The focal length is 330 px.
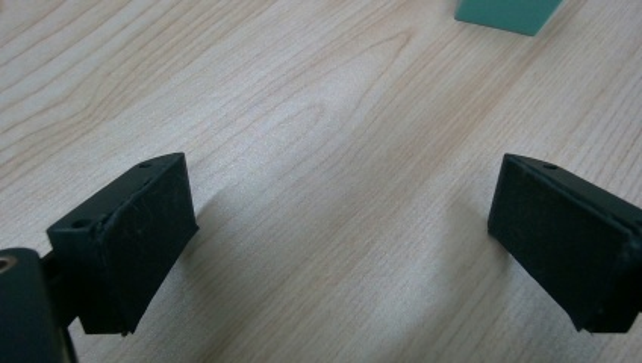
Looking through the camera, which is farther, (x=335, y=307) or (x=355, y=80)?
(x=355, y=80)

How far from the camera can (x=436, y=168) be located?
105 mm

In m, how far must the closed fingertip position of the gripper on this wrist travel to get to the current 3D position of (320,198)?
0.013

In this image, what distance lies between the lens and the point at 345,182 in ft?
0.338

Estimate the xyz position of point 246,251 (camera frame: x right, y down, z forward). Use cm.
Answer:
(-2.2, 2.0, 9.5)

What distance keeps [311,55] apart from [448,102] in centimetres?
5.3

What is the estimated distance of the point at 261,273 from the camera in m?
0.092

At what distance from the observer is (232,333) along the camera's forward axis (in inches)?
3.41

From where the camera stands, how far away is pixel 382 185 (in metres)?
0.103

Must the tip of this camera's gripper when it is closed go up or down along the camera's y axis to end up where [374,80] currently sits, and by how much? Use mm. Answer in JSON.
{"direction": "up", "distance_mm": 32}

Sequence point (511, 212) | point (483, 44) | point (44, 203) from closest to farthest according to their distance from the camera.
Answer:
1. point (511, 212)
2. point (44, 203)
3. point (483, 44)

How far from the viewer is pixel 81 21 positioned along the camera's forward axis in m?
0.127

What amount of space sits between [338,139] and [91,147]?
8.1 centimetres

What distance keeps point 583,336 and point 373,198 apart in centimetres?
6.7

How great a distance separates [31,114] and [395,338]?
0.137m

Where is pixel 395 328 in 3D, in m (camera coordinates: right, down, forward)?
(0.020, 0.039, 0.087)

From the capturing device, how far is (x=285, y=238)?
3.79 inches

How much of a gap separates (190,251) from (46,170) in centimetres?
5.6

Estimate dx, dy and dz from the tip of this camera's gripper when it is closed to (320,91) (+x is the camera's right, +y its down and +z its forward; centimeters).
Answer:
(-0.5, -2.7, 0.8)

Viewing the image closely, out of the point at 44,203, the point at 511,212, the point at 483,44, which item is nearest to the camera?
the point at 511,212

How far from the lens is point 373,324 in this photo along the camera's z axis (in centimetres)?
8.8

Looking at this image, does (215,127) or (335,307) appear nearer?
(335,307)

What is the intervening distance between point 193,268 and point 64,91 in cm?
8.1

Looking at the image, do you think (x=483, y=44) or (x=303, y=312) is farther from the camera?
(x=483, y=44)

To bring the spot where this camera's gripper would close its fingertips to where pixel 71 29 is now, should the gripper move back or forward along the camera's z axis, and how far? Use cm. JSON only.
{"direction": "forward", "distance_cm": 1.8}

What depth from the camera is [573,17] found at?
5.17 inches

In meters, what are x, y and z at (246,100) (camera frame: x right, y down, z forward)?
(-0.026, -0.028, 0.114)
